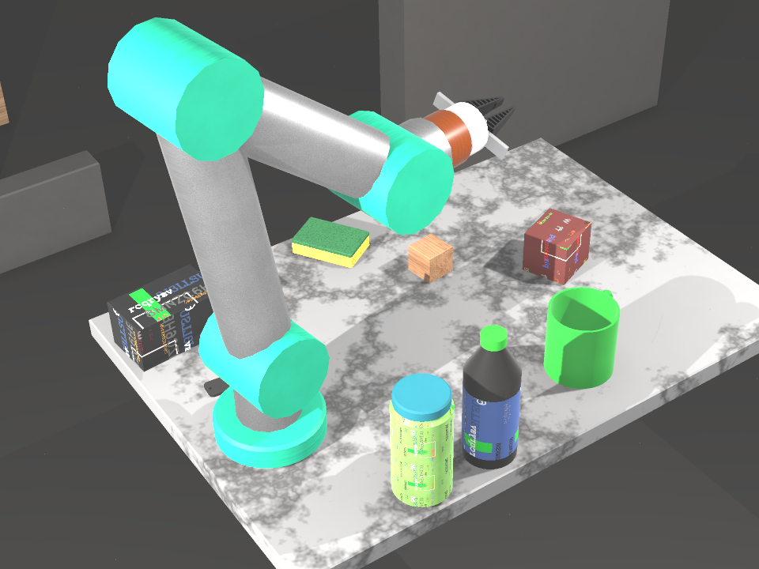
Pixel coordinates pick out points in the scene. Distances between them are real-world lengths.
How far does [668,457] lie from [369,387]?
129.1cm

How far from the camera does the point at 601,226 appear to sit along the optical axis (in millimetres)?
1934

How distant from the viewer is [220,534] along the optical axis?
2.647 m

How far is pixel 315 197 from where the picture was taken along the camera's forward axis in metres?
3.565

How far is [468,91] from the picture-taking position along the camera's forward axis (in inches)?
134.72

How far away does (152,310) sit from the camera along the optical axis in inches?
66.70

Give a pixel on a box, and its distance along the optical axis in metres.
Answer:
(556, 246), 1.796 metres

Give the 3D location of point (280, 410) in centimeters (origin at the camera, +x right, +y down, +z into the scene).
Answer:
(-11.3, 14.3, 152.0)

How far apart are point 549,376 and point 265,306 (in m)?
0.423

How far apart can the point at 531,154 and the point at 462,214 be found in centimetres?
19.6

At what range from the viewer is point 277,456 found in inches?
61.13

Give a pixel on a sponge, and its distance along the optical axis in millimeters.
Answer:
(330, 242), 1875 millimeters

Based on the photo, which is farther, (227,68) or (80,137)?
(80,137)

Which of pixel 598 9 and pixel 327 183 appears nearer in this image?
pixel 327 183

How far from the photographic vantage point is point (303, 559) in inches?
57.50

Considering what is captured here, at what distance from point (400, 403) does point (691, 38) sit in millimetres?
3079

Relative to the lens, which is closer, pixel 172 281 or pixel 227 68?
pixel 227 68

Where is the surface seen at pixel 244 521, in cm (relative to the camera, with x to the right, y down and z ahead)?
(-15.4, 27.1, 152.4)

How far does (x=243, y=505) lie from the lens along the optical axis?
1.524 meters
